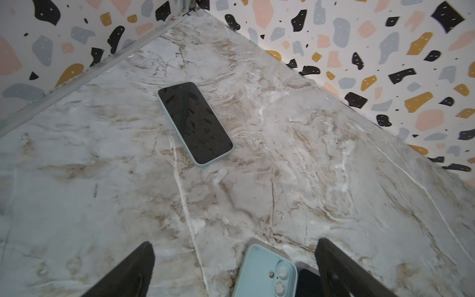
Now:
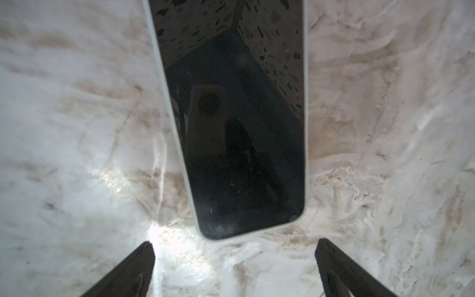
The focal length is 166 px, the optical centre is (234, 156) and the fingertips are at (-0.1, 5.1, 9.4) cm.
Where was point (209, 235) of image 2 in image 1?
[200, 162]
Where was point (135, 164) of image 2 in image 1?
[163, 147]
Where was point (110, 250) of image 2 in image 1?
[158, 187]
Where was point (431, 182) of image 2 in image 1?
[280, 128]
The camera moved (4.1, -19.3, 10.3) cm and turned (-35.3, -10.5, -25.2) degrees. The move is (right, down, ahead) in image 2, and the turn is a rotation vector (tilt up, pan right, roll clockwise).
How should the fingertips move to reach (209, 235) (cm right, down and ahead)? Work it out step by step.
In image 1: (200, 162)
Lens distortion: small
With the camera's turn undone = (200, 162) rotated by (35.3, 10.5, 25.2) degrees = (254, 40)
Disparity in y = 40 − 235 = -195 px
Pixels from centre = 40 − 156 = -116 px
Depth = (focal length × move down − pixels from centre × move ahead) ÷ disparity = (166 × (-19.3) − (-116) × 10.3) ÷ (-195) = (-3203.8 − (-1194.8)) ÷ (-195) = -2009 ÷ (-195) = 10.3 cm
Right of the camera ≈ -1.5 cm
Down from the camera ≈ 4.5 cm
Offset = (right, down, depth) − fingertips = (-1.5, 4.5, 10.3) − (-0.1, 5.1, 9.4) = (-1.4, -0.6, 0.9) cm
Between the fingers? maybe
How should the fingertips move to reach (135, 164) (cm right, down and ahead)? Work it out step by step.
In image 1: (163, 147)
Lens distortion: small
With the camera's turn undone = (163, 147) rotated by (35.3, 10.5, 25.2) degrees = (219, -2)
Disparity in y = -2 − 164 = -166 px
Pixels from centre = -2 − 156 = -158 px
Depth = (focal length × move down − pixels from centre × move ahead) ÷ disparity = (166 × (-19.3) − (-158) × 10.3) ÷ (-166) = (-3203.8 − (-1627.4)) ÷ (-166) = -1576.4 ÷ (-166) = 9.5 cm
Right of the camera = (x − centre x) × depth ÷ focal length = (135 − 234) × 9.5 ÷ 166 = -5.7 cm
Down from the camera = (y − centre y) × depth ÷ focal length = (164 − 156) × 9.5 ÷ 166 = 0.5 cm
Offset = (right, down, depth) − fingertips = (-5.7, 0.5, 9.5) − (-0.1, 5.1, 9.4) = (-5.6, -4.6, 0.1) cm
Between the fingers? no
